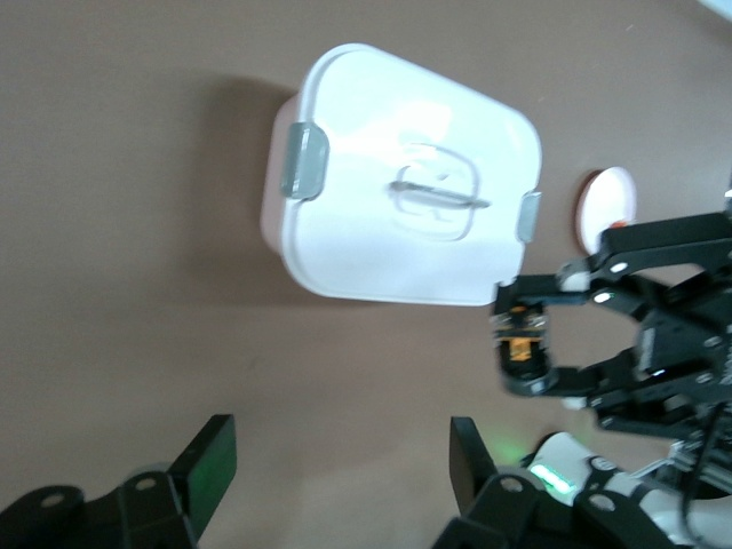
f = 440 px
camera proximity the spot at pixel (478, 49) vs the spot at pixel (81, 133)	the spot at pixel (81, 133)
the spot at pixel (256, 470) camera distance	596 mm
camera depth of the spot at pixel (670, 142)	1002 mm
